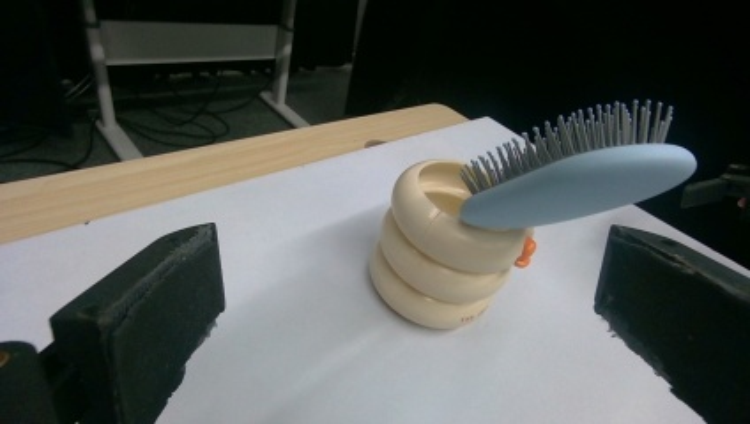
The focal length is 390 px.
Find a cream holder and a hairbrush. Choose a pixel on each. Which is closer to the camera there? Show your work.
Cream holder: at (444, 260), depth ≈ 24.8 cm
Hairbrush: at (600, 163), depth ≈ 15.3 cm
Comparison: 15.3 < 24.8
Answer: hairbrush
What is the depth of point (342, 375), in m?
0.25
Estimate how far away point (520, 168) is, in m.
0.20
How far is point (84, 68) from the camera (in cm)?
142.0
